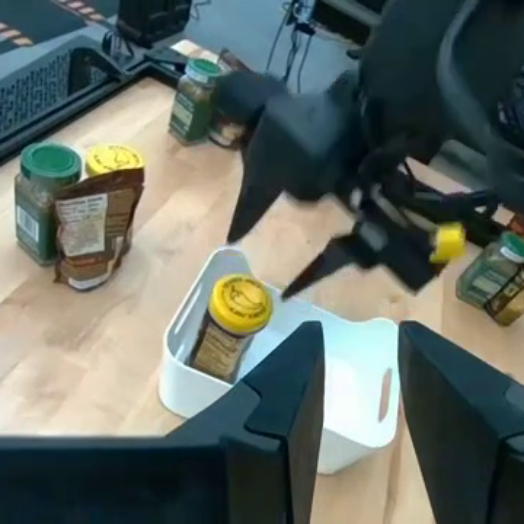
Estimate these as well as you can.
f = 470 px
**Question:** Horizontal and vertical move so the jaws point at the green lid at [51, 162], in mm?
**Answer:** left by 226 millimetres; up by 5 millimetres

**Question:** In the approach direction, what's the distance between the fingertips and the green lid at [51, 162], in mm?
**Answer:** ~291 millimetres

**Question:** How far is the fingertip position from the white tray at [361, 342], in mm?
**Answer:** ~375 millimetres

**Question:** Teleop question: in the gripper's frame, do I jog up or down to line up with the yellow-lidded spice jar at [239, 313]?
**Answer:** down

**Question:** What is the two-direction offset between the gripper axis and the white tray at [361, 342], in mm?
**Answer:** right by 35 millimetres; down by 180 millimetres

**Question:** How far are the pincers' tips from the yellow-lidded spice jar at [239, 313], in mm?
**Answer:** ~246 millimetres

